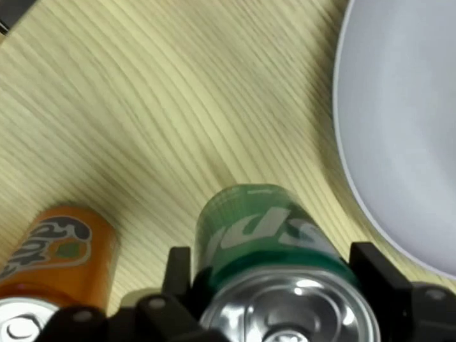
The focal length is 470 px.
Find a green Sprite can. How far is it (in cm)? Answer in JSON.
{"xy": [290, 312], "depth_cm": 13.6}
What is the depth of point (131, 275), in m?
0.299
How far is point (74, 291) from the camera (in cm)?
19.9
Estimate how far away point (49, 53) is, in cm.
24.6
